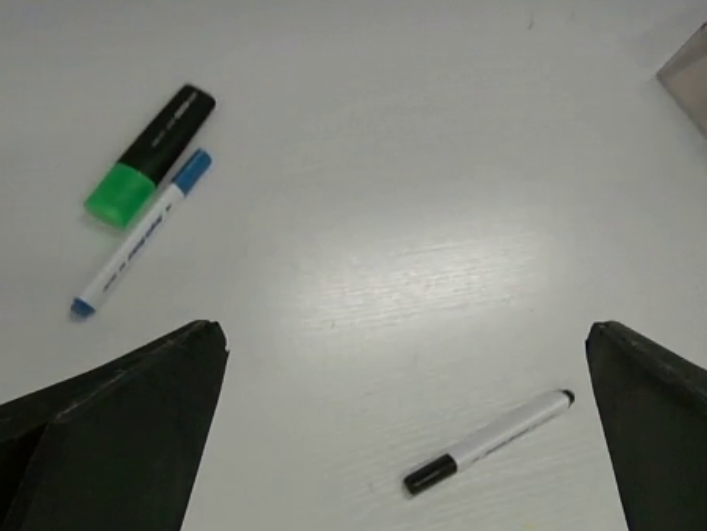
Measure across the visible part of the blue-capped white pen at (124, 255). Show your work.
Physical size ~ 12.2 cm
Edge pixels: (75, 317), (207, 153)
Apparent size = sqrt((207 - 75)**2 + (317 - 153)**2) = 211 px
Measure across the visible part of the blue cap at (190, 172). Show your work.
Physical size ~ 2.8 cm
Edge pixels: (178, 187), (207, 153)
Apparent size = sqrt((207 - 178)**2 + (187 - 153)**2) = 45 px
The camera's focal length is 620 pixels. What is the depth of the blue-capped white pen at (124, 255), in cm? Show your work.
Distance = focal length * physical size / apparent size = 620 * 12.2 / 211 = 35.8 cm
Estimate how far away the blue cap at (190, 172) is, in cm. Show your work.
Distance = focal length * physical size / apparent size = 620 * 2.8 / 45 = 38.6 cm
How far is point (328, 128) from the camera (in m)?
0.424
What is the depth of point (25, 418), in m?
0.087
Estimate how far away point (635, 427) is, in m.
0.120
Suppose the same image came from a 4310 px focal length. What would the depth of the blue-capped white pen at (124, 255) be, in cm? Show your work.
Distance = focal length * physical size / apparent size = 4310 * 12.2 / 211 = 249.2 cm
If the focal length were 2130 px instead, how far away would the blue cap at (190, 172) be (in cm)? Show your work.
Distance = focal length * physical size / apparent size = 2130 * 2.8 / 45 = 132.5 cm
